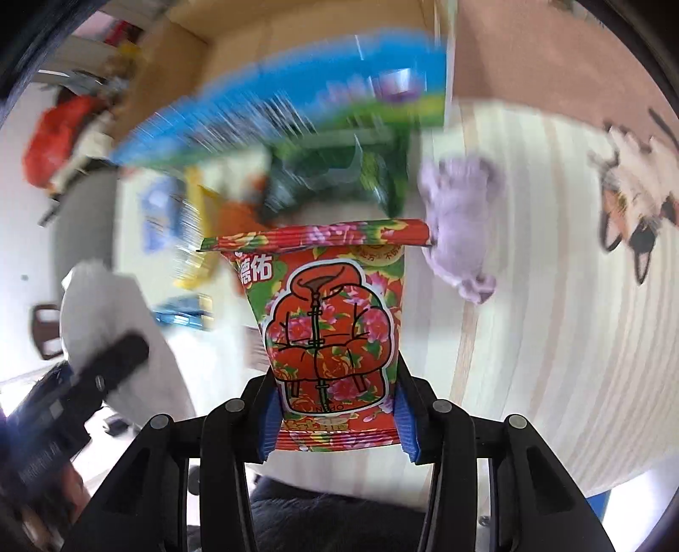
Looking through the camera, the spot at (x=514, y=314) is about 181 mm away.
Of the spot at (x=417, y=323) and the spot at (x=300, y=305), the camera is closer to the spot at (x=300, y=305).
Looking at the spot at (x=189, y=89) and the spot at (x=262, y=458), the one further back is the spot at (x=189, y=89).
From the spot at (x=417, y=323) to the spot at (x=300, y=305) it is 147 mm.
